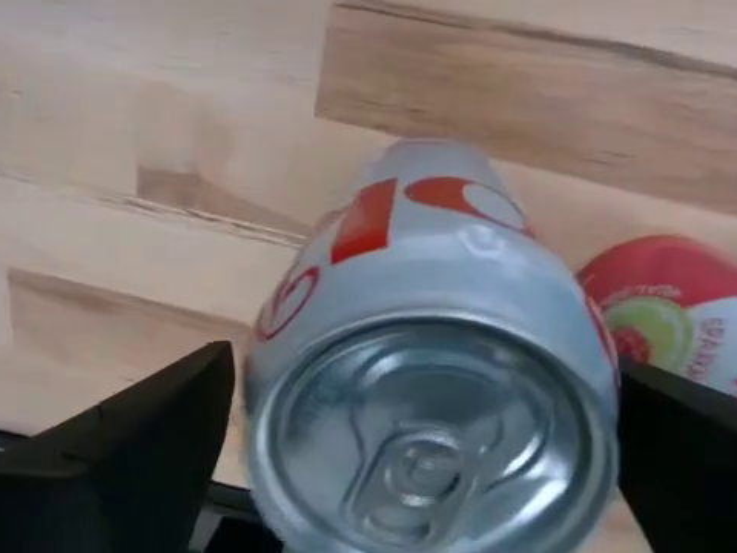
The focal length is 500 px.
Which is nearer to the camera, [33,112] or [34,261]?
[33,112]

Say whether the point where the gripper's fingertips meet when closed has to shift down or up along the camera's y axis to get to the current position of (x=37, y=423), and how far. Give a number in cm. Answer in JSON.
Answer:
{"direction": "down", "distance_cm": 5.5}

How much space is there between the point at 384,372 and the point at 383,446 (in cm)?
1.5

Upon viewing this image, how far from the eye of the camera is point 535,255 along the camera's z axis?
0.097m

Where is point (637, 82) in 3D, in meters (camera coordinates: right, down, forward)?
(0.088, -0.063, 0.161)

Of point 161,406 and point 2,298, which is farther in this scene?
point 2,298

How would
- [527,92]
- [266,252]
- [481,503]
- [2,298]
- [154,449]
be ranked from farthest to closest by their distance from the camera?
[2,298] > [266,252] > [527,92] > [481,503] > [154,449]

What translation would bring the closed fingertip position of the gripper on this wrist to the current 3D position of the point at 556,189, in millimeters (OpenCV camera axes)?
(56, -50, 68)

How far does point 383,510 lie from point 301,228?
0.119 m

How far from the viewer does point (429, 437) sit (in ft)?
0.301

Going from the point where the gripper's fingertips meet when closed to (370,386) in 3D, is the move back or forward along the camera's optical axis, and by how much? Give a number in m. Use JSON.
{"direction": "back", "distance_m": 0.020}

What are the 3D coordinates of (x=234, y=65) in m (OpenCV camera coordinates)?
(-0.046, -0.073, 0.171)

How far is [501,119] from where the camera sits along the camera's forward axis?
170 mm

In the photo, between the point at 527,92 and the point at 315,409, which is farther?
the point at 527,92

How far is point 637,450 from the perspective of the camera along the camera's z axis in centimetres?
8.6

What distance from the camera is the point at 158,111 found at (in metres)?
0.180

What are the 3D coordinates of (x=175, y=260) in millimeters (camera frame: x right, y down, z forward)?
(-79, -7, 203)

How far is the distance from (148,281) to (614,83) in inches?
7.52

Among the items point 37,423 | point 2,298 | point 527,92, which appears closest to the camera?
point 527,92

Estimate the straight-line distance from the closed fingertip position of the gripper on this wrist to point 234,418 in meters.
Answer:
0.150

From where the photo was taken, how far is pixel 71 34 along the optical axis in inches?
6.79

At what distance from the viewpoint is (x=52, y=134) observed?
0.187 metres

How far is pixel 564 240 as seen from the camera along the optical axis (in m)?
0.184

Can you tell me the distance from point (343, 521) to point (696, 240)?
154 mm

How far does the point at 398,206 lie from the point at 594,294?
90 millimetres

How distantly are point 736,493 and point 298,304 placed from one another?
7.3cm

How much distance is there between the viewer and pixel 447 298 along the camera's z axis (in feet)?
0.279
